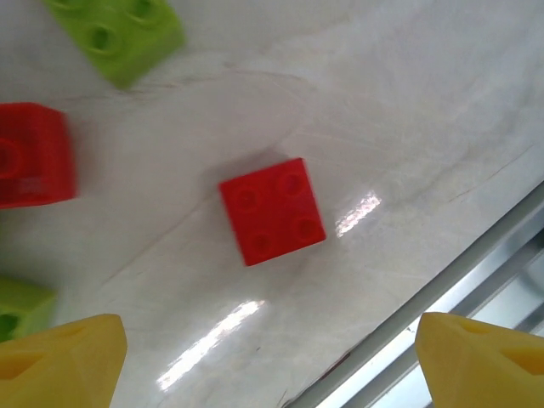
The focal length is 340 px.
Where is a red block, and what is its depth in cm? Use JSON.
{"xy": [270, 206], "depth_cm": 11.9}
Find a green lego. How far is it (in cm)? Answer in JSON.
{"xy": [125, 36], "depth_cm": 10.4}
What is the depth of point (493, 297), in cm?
15.2
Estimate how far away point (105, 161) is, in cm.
12.5
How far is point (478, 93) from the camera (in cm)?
13.8
